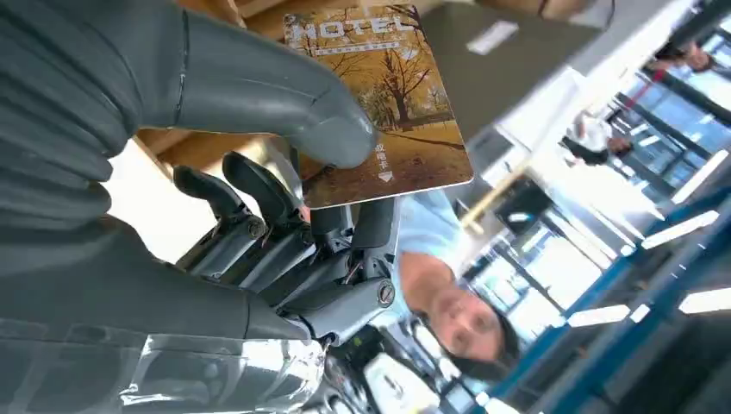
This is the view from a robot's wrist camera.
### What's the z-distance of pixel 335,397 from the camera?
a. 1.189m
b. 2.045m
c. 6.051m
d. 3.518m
b

